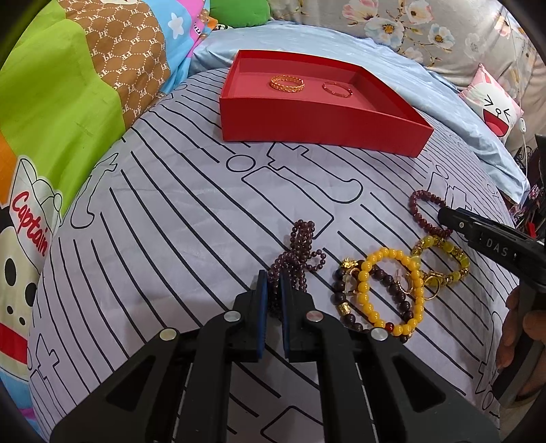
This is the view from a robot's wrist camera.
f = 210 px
So how far is the point at (116, 312) from the point at (416, 216)? Give it in inches. Digits only. 10
Give me the range from the camera to the point at (332, 128). Give it in inches. Digits only. 7
Does the point at (416, 216) lie farther from the camera than the point at (149, 244)? True or false? True.
The point at (366, 243) is how far from the camera? Give it in inches. Digits only. 6
How far do you reckon the point at (366, 243) is from the point at (332, 128)? Give it in inches. Digits only. 5
Along the viewing direction, how far away is the point at (116, 312)? Give it in inches. Digits only. 4
Which of these two is further from the camera: the point at (212, 322), the point at (211, 395)? point at (212, 322)
What is the direct line distance between the point at (149, 244) and the point at (212, 322)? Give it in inches. Digits only. 4
